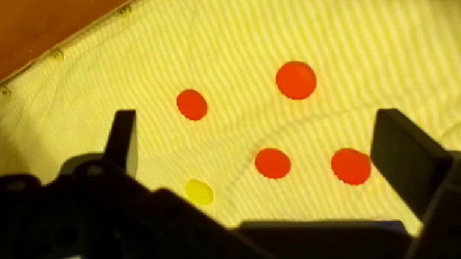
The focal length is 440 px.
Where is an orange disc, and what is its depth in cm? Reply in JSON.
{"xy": [297, 79], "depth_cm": 35.7}
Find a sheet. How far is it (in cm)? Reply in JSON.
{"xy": [233, 42], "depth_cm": 37.3}
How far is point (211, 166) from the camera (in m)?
0.450
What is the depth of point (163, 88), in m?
0.432
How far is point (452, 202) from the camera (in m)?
0.094
